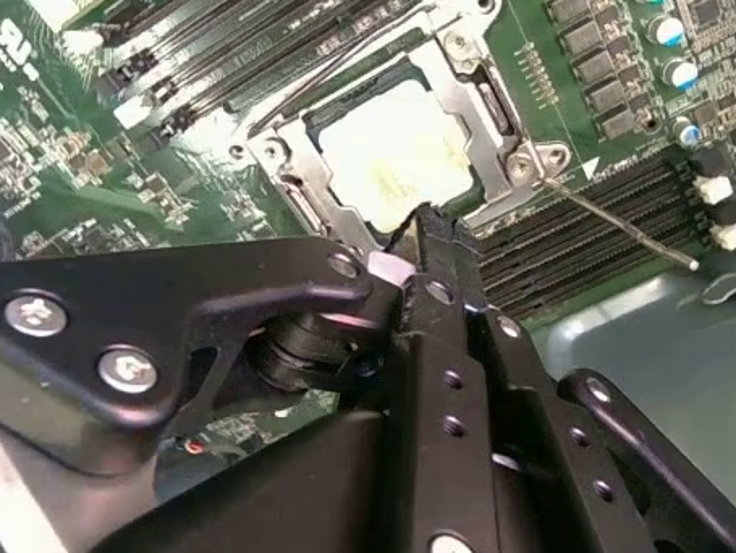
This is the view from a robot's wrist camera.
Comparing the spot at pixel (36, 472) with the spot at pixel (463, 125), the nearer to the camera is the spot at pixel (36, 472).
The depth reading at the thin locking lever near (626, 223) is 0.23m.
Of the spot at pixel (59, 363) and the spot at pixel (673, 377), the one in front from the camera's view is the spot at pixel (59, 363).
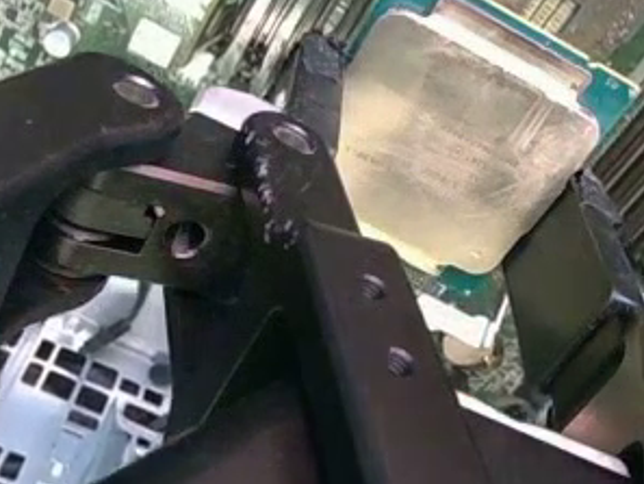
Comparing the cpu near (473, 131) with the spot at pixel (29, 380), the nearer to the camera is the cpu near (473, 131).
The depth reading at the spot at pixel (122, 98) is 0.10m.
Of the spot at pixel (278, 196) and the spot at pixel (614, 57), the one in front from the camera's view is the spot at pixel (278, 196).
